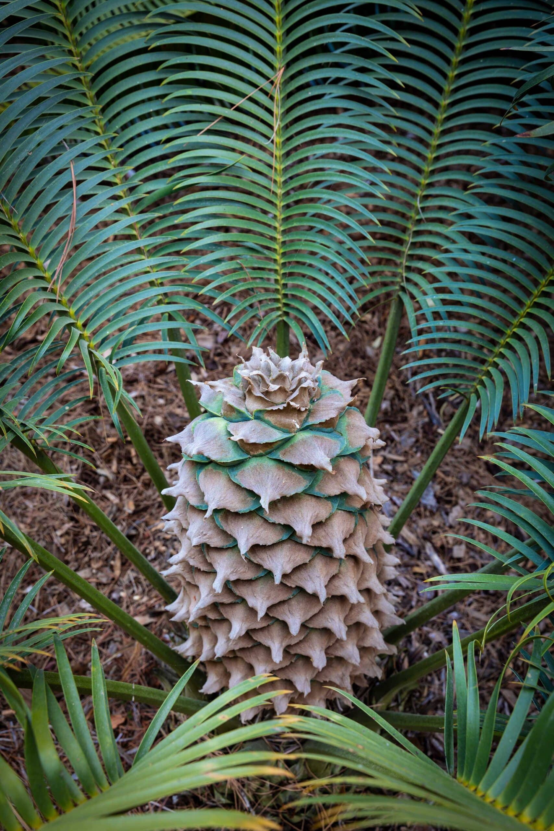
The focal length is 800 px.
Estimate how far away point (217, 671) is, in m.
0.77
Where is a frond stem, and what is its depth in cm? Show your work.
Pixel: (102, 524)
Opposite edges: (16, 435), (175, 598)
Apparent size = √((175 - 16)² + (598 - 435)²) = 228 px
Actual size ≈ 22.9 cm
Depth = focal length × actual size / apparent size = 800 × 22.9 / 228 = 80.4 cm
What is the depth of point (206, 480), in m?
0.68
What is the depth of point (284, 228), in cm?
88.9
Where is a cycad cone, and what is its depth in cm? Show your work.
Pixel: (281, 533)
Opposite edges: (269, 353), (294, 700)
Apparent size = √((294 - 269)² + (700 - 353)²) = 348 px
Actual size ≈ 30.3 cm
Depth = focal length × actual size / apparent size = 800 × 30.3 / 348 = 69.7 cm
